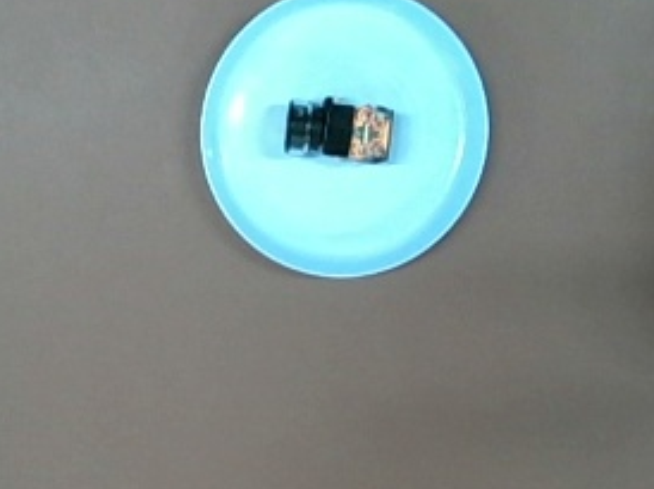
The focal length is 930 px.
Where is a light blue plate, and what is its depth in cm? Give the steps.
Pixel: (330, 215)
Edges: (201, 130), (488, 130)
Size in pixels = 488 - 201 = 287 px
True size ≈ 18.6 cm
Depth = focal length * true size / size in pixels = 930 * 18.6 / 287 = 60.3 cm
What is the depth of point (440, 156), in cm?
60.8
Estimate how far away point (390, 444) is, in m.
0.657
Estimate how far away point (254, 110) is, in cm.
60.6
